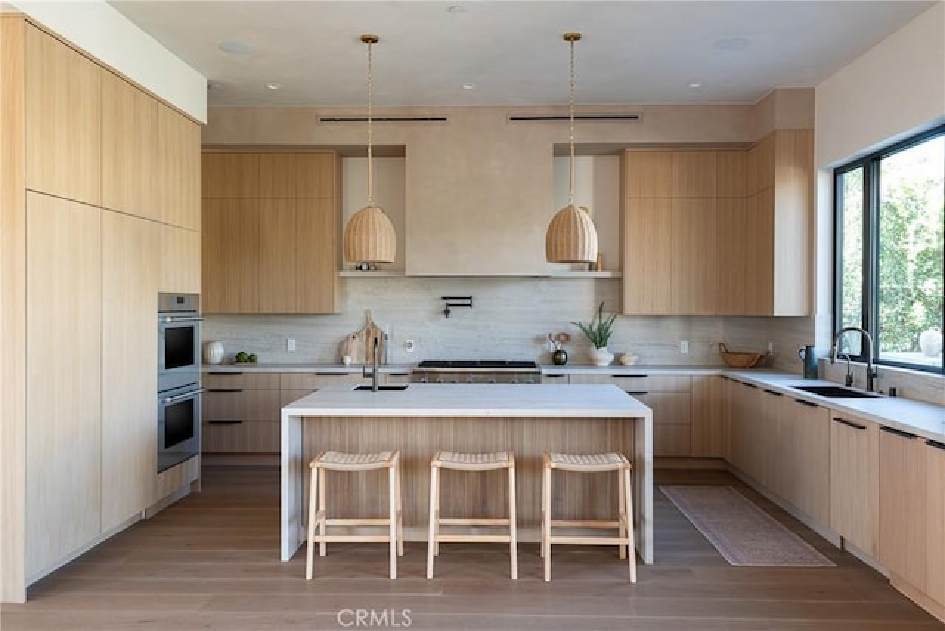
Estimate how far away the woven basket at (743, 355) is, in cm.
558.2
